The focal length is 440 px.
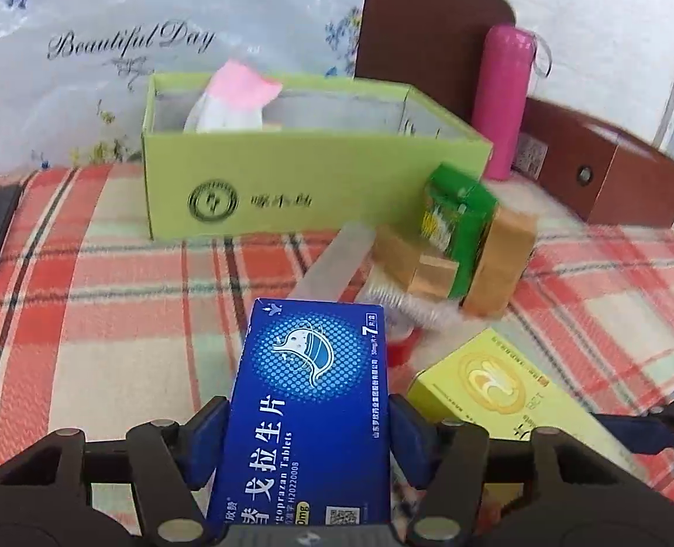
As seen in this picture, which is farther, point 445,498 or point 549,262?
point 549,262

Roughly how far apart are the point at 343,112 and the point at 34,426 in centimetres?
40.0

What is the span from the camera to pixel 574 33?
508mm

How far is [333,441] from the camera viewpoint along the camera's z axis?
0.128 m

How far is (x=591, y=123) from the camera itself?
0.611 metres

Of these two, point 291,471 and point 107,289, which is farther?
point 107,289

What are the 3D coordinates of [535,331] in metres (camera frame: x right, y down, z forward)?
(0.149, 0.042, 0.301)

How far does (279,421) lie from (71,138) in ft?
1.348

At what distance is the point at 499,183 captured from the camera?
0.510m

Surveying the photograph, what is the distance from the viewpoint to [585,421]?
0.539 ft

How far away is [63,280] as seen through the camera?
249 millimetres

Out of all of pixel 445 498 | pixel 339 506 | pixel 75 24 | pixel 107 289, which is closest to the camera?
pixel 445 498

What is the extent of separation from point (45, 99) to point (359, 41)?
1.108ft

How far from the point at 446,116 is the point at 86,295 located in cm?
34.8

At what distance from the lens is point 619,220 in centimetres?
49.3

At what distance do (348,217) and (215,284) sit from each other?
0.123 m

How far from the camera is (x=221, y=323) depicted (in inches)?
9.77

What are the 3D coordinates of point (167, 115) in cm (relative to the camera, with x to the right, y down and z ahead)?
(-16.1, -15.6, 38.0)

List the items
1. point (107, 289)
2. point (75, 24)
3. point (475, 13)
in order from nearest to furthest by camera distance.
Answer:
1. point (107, 289)
2. point (75, 24)
3. point (475, 13)

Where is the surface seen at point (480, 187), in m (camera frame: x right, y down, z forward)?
(0.100, -0.060, 0.288)

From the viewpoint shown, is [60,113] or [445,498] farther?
[60,113]

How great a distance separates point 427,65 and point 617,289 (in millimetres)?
325

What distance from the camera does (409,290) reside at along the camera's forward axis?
27.4 cm
